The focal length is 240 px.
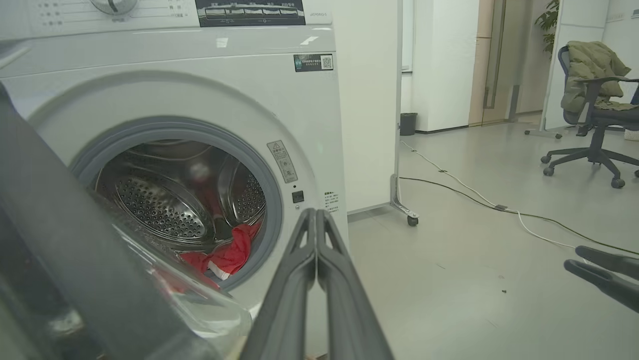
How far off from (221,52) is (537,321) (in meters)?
1.02

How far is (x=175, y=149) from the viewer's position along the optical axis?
2.134 feet

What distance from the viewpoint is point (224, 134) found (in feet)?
1.26

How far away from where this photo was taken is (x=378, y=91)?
3.552 ft

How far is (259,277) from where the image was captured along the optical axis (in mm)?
490

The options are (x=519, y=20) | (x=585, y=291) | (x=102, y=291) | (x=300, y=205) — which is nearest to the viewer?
(x=102, y=291)

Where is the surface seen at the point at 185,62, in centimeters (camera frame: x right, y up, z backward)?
(-18.1, 17.5, -32.2)

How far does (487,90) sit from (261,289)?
3966 mm

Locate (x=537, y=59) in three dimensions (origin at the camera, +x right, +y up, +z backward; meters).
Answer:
(3.039, 1.858, -3.242)

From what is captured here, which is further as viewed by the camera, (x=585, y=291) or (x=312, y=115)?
(x=585, y=291)

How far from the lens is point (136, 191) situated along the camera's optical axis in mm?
655

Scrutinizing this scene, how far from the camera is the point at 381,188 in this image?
4.249 ft

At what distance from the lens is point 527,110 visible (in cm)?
353.9

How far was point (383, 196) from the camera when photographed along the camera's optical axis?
132.2 cm

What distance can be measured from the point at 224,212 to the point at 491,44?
3821 millimetres

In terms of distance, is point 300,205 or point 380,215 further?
point 380,215

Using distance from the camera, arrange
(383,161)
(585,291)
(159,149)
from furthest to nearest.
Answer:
(383,161)
(585,291)
(159,149)

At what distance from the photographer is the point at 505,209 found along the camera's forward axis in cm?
130.1

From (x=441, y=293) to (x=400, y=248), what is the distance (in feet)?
0.91

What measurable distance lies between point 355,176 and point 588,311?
930 mm

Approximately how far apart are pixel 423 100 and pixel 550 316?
2976mm

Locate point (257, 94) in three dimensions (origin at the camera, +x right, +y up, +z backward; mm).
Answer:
(-95, 149, -368)
